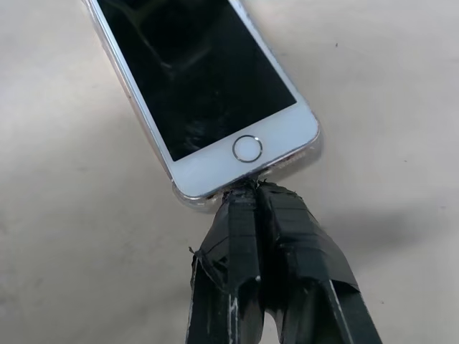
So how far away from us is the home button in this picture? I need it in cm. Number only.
10.2
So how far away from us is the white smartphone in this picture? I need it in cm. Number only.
10.5
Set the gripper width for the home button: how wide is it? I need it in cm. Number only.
1.1
